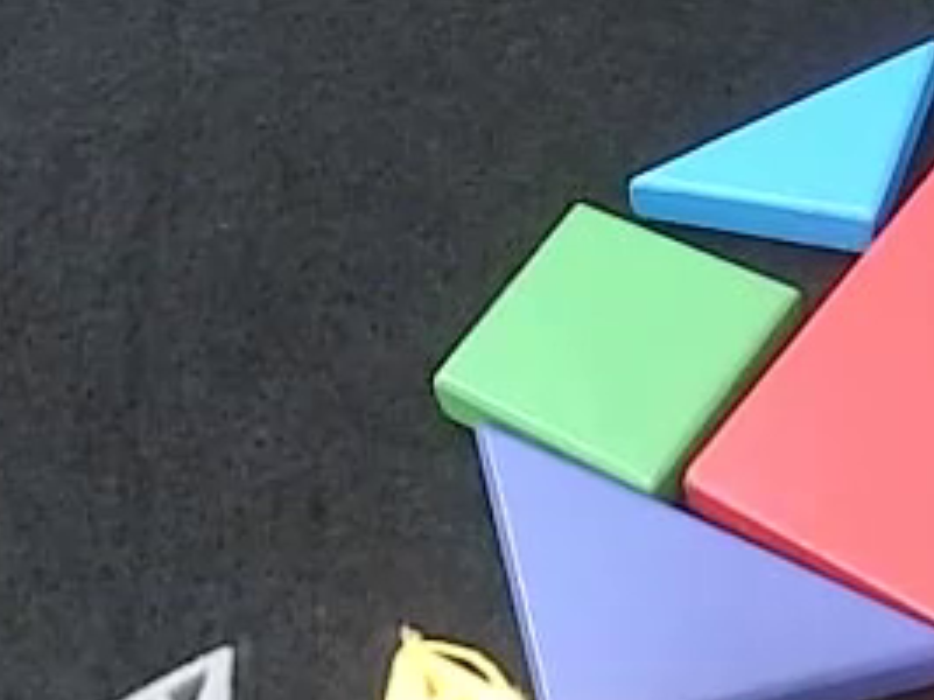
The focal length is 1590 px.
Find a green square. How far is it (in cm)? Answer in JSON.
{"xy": [627, 334], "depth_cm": 20.7}
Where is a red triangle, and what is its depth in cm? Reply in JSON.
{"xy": [921, 453], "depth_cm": 19.0}
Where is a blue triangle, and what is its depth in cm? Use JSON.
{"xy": [806, 173], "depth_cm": 21.8}
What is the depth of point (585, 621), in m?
0.19
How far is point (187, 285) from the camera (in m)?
0.25
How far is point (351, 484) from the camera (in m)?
0.22
